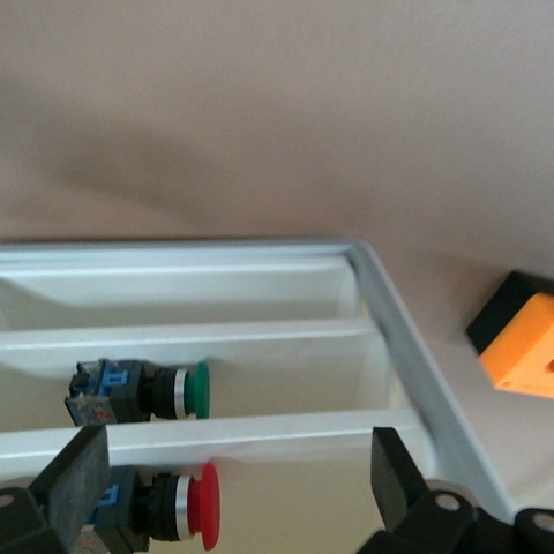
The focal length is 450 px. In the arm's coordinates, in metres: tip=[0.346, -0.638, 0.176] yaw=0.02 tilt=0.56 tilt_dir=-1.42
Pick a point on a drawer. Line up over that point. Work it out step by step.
Drawer: at (173, 347)
Where the gripper would land: (228, 211)
Gap right in the picture ≈ -0.036 m
Gap up in the picture ≈ -0.036 m
Picture right, in the arm's axes = (cos(yaw), sin(yaw)) = (cos(0.02), sin(0.02)) = (1.000, 0.020)
Picture up, in the arm's axes = (-sin(yaw), cos(yaw)) = (-0.020, 1.000)
Move = gap right × picture right + gap up × picture up = -0.036 × (1.000, 0.020) + (-0.036) × (-0.020, 1.000) = (-0.035, -0.037) m
Target = tip + move = (0.346, -0.638) + (-0.035, -0.037) = (0.311, -0.675) m
Distance to move = √((-0.035)² + (-0.037)²) = 0.051 m
Lined up before moving (within 0.02 m)? 0.051 ≥ 0.02, so no
